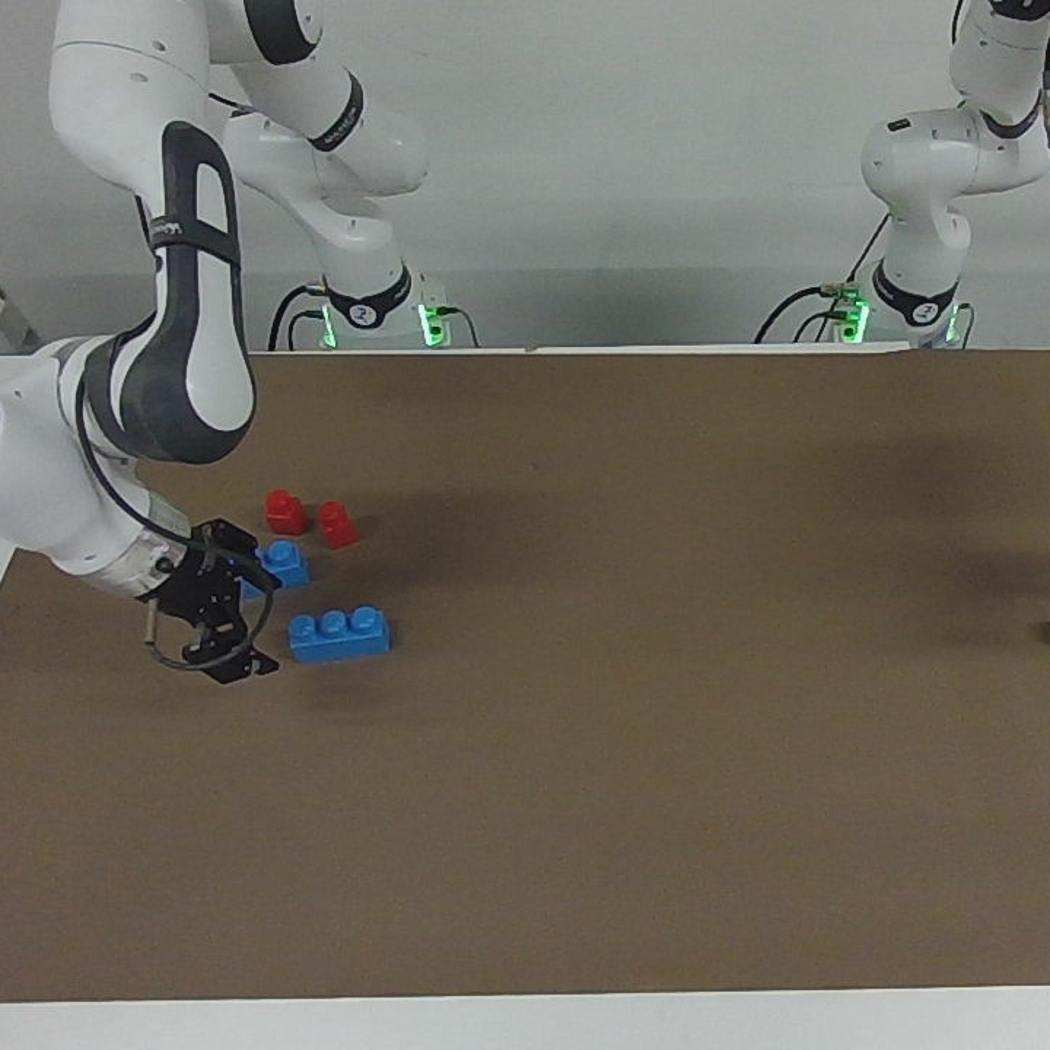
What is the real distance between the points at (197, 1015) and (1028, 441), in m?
1.091
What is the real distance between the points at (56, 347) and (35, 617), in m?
0.451
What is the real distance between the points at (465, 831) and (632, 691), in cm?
21.5
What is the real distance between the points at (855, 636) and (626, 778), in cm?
29.8
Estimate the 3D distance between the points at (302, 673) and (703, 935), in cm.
49.2
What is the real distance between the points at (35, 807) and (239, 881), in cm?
22.3
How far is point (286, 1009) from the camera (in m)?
0.769
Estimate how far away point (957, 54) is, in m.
1.035
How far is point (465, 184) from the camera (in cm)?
173.4
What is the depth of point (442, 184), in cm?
173.1
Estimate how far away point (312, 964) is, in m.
0.791
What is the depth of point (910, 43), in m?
1.546
